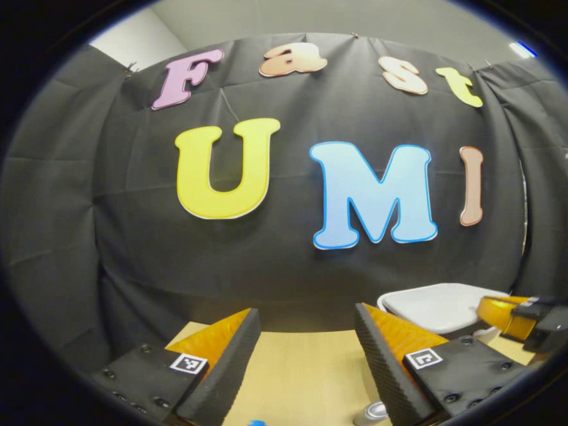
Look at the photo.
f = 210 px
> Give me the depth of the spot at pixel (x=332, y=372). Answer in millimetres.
Around 406 mm.
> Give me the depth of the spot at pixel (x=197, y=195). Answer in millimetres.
Around 620 mm.
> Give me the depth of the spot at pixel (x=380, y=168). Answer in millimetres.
Around 566 mm.
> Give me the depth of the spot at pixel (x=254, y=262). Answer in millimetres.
Around 615 mm.
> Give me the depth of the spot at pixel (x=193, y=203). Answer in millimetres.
Around 621 mm.
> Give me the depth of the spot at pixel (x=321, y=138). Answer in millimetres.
Around 593 mm.
